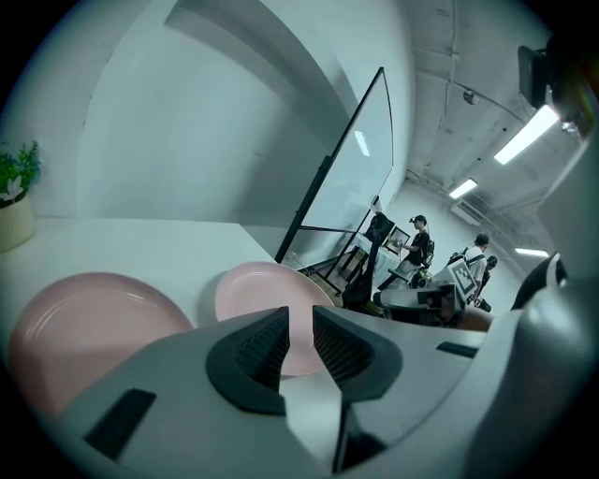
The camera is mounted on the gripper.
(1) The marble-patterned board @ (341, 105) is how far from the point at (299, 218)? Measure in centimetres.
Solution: can't see any marble-patterned board
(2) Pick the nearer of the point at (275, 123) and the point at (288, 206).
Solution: the point at (275, 123)
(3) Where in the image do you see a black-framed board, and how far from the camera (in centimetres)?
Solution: (355, 160), 67.5 cm
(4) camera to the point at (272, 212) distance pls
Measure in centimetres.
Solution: 89.6 cm
